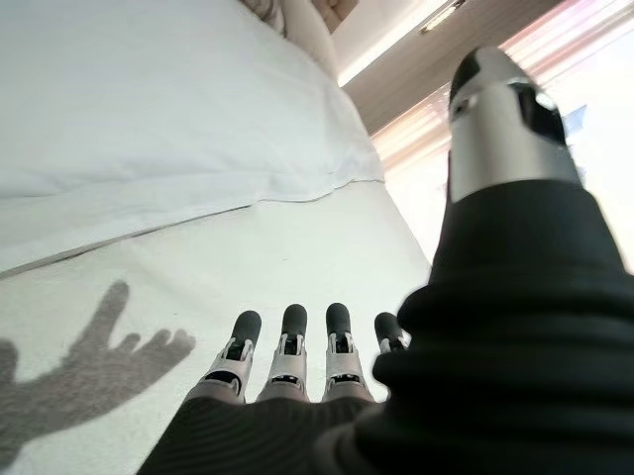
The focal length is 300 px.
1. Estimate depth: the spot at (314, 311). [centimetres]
Close to 37 centimetres.
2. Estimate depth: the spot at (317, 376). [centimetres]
Close to 32 centimetres.
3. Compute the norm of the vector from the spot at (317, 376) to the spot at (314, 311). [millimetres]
roughly 73 millimetres
